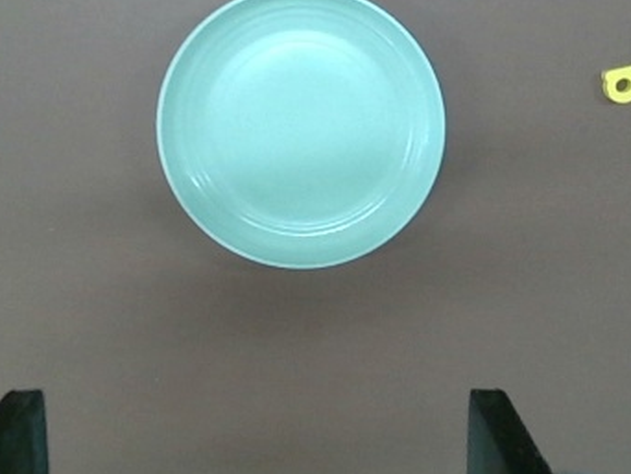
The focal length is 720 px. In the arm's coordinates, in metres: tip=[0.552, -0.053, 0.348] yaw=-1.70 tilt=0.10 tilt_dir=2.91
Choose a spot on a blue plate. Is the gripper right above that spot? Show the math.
Blue plate: pixel (301, 122)
Going straight down, the gripper lands at: (294, 132)
Offset right in the picture ≈ 0.005 m
Offset up in the picture ≈ 0.007 m
Picture right, in the arm's axes = (cos(yaw), sin(yaw)) = (cos(-1.70), sin(-1.70)) = (-0.129, -0.992)
Picture up, in the arm's axes = (-sin(yaw), cos(yaw)) = (0.992, -0.129)
Move = offset right × picture right + offset up × picture up = 0.005 × (-0.129, -0.992) + 0.007 × (0.992, -0.129) = (0.006, -0.006) m
Target = tip + move = (0.552, -0.053) + (0.006, -0.006) = (0.558, -0.059) m
Length of the move = √(0.006² + (-0.006)²) = 0.008 m
Lined up (within 0.02 m)? 0.008 < 0.02, so yes
